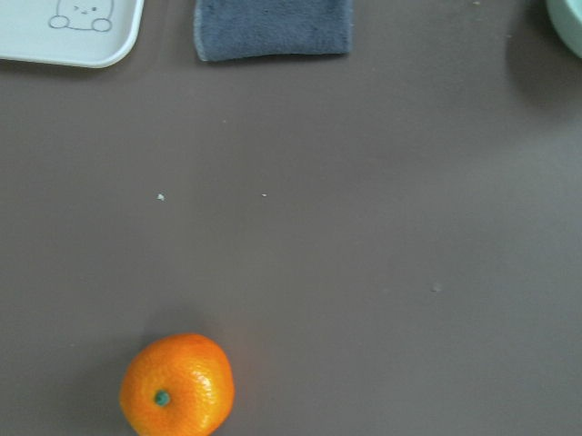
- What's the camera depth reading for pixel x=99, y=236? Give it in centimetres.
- About 34.0 cm
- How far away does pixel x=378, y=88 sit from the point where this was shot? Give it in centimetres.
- About 32.0 cm
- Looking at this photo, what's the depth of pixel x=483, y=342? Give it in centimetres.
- About 29.1 cm
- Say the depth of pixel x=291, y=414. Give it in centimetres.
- About 30.3 cm
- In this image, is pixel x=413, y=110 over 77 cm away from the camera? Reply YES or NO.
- NO
